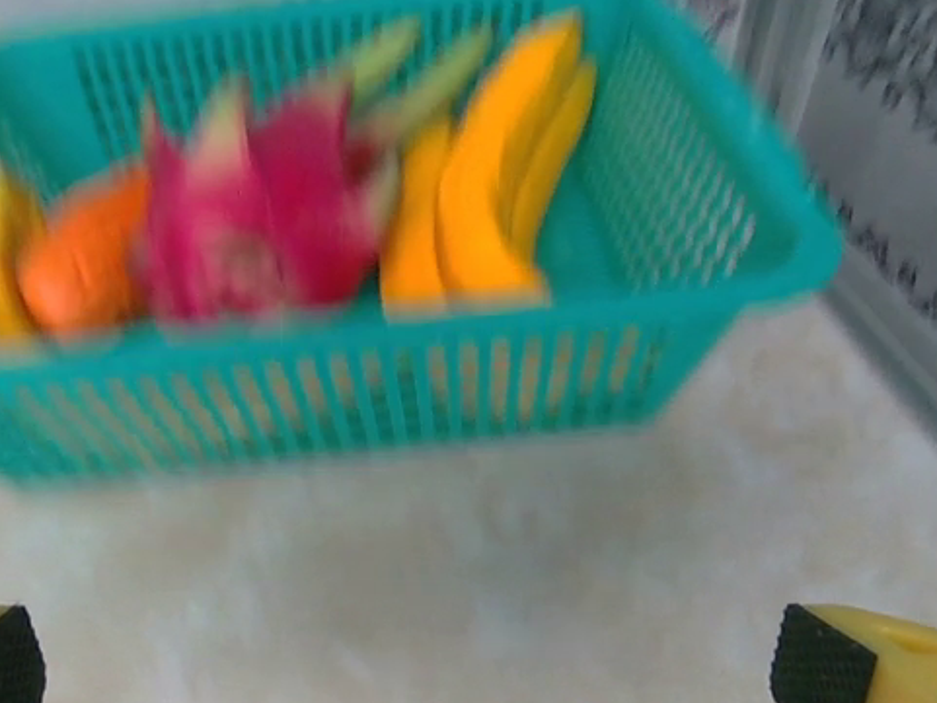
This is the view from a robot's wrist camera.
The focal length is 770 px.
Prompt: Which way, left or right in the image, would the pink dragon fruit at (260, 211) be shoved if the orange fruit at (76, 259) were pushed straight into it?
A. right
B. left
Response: A.

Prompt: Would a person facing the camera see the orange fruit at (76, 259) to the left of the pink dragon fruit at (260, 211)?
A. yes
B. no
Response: B.

